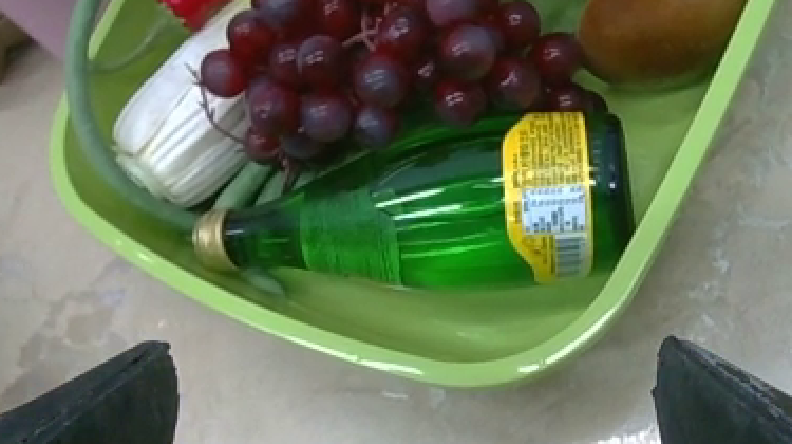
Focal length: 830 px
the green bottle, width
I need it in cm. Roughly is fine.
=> 6 cm
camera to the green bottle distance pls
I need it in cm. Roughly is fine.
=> 30 cm
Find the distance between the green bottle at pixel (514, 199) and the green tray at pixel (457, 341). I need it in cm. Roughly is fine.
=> 8 cm
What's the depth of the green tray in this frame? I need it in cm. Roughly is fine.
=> 35 cm
